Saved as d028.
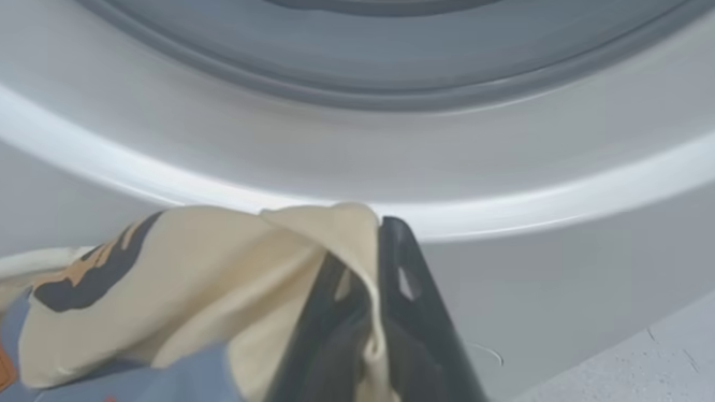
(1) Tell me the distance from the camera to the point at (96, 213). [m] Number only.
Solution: 0.297
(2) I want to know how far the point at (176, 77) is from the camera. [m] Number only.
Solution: 0.242
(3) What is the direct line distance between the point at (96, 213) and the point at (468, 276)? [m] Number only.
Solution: 0.216
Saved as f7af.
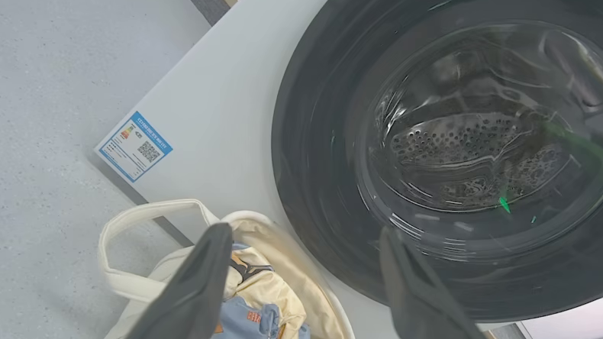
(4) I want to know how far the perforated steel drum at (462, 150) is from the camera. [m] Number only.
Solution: 0.479
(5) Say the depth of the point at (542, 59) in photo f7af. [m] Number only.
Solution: 0.391
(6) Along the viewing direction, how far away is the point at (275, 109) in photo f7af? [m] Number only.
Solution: 0.443
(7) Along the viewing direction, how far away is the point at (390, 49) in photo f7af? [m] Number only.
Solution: 0.407
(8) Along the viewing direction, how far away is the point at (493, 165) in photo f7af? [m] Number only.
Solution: 0.478
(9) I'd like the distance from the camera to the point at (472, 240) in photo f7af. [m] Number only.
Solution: 0.526
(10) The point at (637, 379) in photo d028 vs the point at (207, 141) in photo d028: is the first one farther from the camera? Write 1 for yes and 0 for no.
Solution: 1
